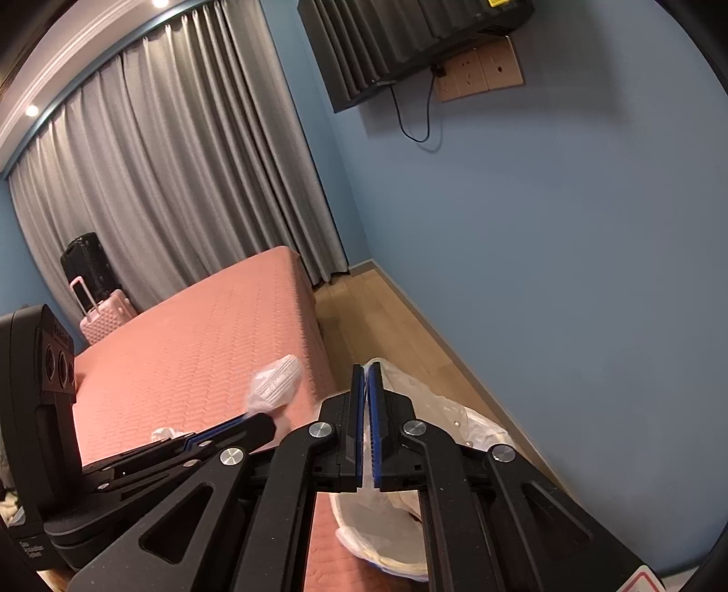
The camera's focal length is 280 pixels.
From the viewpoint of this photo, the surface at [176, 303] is 1147 mm away.
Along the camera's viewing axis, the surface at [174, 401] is 568 mm out.
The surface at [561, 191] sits 330 mm from the camera.
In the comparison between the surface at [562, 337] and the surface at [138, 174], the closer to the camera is the surface at [562, 337].
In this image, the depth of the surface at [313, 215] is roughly 1714 mm.
